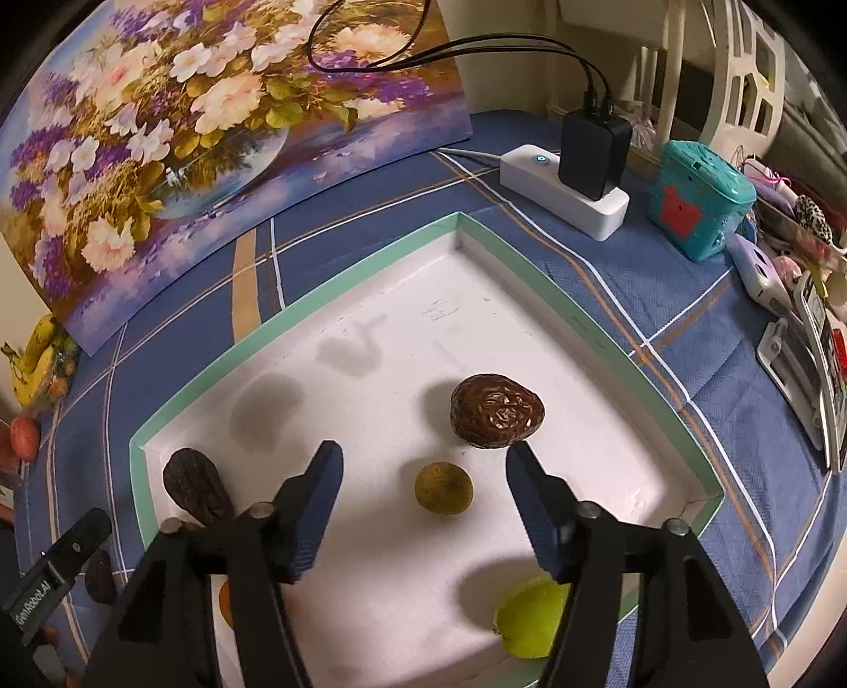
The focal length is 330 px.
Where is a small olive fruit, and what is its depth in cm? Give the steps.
Location: (443, 486)
Edge pixels: (414, 489), (473, 489)
Apparent size = 473 - 414 = 59 px
Physical size ~ 2.6 cm
Depth = focal length * physical size / apparent size = 330 * 2.6 / 59 = 14.5 cm
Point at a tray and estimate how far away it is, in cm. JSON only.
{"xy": [339, 296], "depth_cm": 19.8}
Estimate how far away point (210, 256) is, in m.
0.294
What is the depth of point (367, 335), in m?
0.200
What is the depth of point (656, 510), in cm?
12.6
